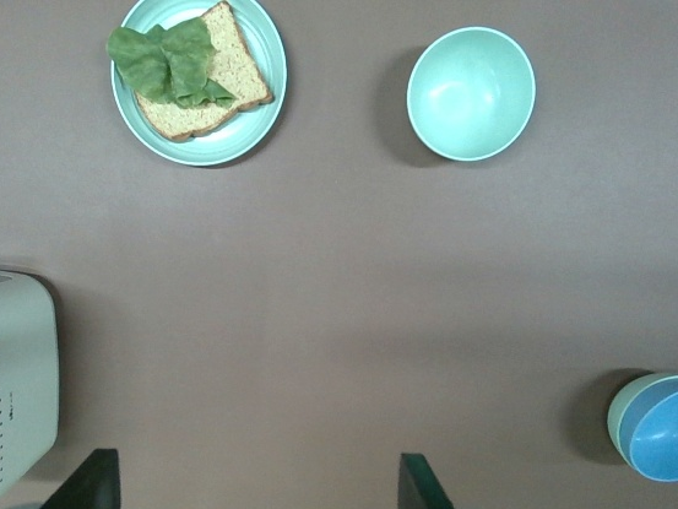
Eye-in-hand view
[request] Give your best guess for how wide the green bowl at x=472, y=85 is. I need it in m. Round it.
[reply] 0.13 m
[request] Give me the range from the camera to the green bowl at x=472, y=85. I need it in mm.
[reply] 536 mm
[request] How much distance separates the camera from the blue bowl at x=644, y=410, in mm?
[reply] 539 mm
